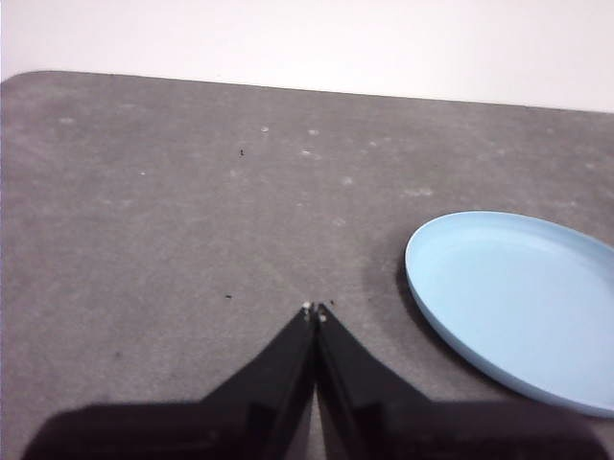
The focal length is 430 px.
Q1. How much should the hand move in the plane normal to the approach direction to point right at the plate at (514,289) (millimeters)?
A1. 156 millimetres right / 91 millimetres down

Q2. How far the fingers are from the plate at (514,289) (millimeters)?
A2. Approximately 261 millimetres

